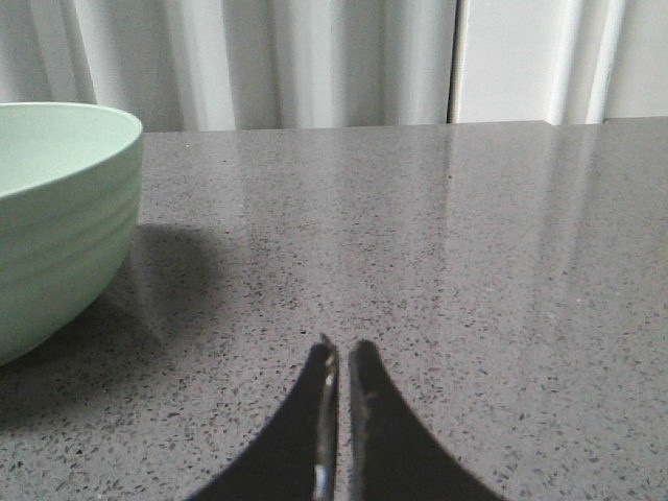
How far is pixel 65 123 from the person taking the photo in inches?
12.22

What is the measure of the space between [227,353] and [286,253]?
106 mm

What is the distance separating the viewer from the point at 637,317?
26.7 cm

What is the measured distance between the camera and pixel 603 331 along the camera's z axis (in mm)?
257

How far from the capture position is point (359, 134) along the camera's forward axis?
61.8 centimetres

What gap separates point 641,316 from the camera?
26.8 cm

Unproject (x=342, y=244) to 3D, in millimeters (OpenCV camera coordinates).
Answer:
(3, 4, 350)

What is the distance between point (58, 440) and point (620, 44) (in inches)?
26.74

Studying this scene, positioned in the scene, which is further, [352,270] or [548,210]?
[548,210]

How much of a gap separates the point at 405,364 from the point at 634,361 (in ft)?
0.342

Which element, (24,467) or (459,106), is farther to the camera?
(459,106)

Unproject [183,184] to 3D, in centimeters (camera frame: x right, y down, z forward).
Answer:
(-14.2, -5.1, 46.8)

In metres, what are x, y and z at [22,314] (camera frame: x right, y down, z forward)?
(-0.123, 0.029, 0.202)

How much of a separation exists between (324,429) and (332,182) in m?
0.396

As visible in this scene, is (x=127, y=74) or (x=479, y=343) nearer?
(x=479, y=343)

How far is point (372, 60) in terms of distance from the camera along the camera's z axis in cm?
63.1

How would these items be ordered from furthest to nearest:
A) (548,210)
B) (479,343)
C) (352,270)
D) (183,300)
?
(548,210)
(352,270)
(183,300)
(479,343)

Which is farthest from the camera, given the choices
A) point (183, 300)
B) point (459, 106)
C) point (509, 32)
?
point (459, 106)

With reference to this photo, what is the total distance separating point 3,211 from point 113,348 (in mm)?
98

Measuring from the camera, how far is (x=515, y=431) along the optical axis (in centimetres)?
20.1

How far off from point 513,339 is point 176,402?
159 mm

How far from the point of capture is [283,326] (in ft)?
0.873

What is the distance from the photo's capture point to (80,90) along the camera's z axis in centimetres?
64.1
